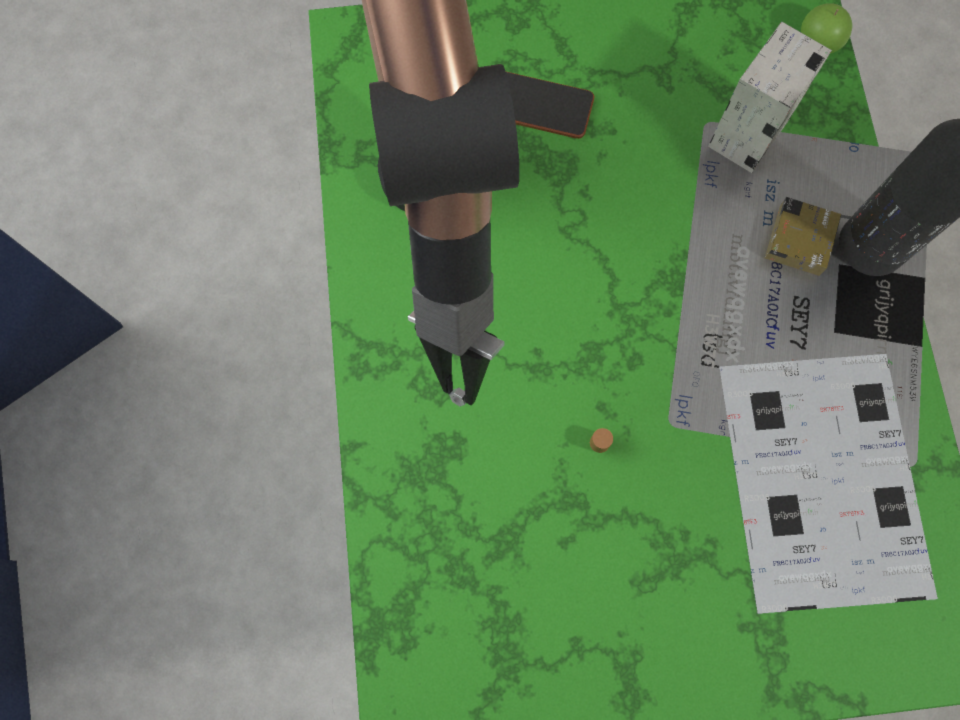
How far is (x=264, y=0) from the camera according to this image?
2248 millimetres

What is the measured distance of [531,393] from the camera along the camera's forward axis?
110.2 centimetres

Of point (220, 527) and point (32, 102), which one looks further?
point (32, 102)

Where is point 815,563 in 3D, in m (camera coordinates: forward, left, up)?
(1.043, -0.394, -0.239)

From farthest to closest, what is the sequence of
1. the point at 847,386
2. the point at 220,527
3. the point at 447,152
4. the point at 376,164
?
the point at 220,527 → the point at 376,164 → the point at 847,386 → the point at 447,152

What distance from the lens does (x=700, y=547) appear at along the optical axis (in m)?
1.050

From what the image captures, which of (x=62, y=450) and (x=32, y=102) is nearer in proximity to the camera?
(x=62, y=450)

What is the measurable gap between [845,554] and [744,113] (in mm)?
542

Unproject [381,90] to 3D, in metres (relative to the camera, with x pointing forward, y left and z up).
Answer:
(0.614, 0.068, 0.186)

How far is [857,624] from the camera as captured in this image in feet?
3.364

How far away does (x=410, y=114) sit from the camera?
603 mm

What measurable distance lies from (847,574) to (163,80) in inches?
75.34

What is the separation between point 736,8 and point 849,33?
0.158 meters

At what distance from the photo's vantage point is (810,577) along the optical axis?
103.9 centimetres

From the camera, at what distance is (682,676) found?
3.319ft

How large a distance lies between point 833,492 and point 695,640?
24.4 centimetres

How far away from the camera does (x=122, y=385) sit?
1.980 metres
